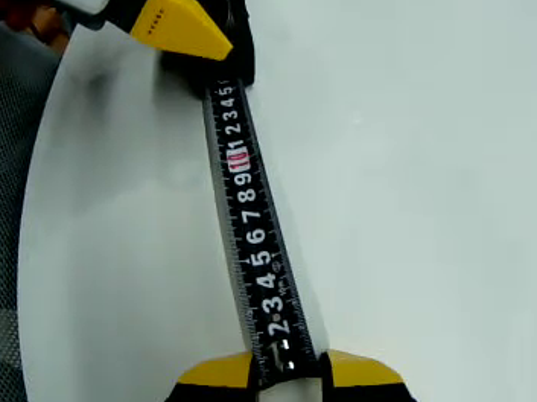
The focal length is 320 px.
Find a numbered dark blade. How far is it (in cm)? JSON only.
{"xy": [265, 290], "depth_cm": 12.2}
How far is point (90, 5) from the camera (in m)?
0.105
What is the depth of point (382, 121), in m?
0.177
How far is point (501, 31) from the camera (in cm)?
22.3
